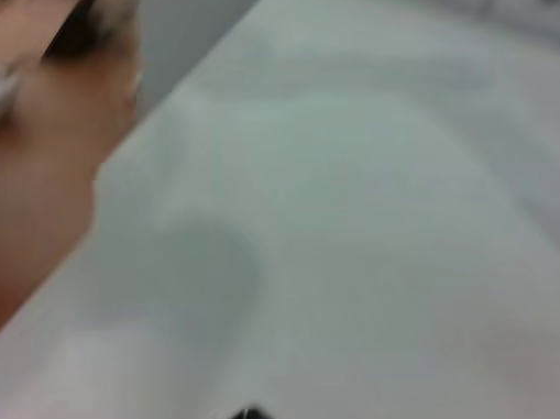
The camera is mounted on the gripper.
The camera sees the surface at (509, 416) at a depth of 32.9 centimeters.
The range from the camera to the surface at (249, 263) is 39.1 centimeters.
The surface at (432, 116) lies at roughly 53.3 centimeters from the camera.
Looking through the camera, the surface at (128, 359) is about 33.7 centimeters away.
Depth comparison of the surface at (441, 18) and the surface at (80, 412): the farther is the surface at (441, 18).
